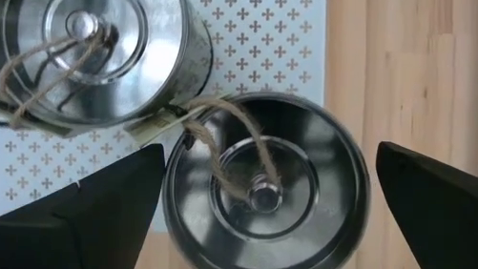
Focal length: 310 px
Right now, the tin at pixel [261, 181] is 1.0cm from the gripper tips.
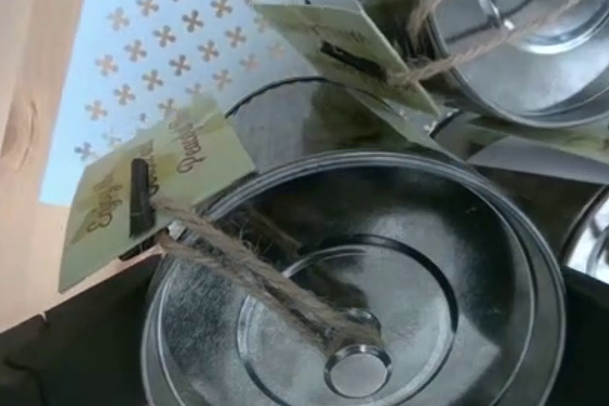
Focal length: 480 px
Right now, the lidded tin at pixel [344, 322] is 2.6cm from the gripper tips.
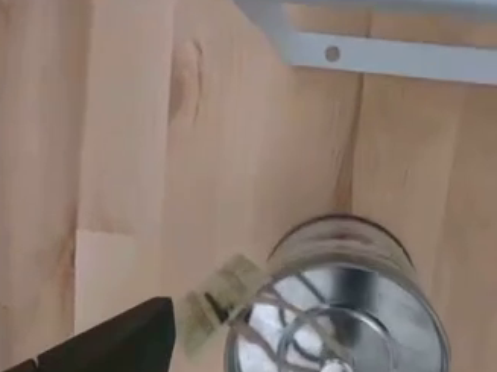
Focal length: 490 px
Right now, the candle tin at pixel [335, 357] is 6.2cm from the gripper tips.
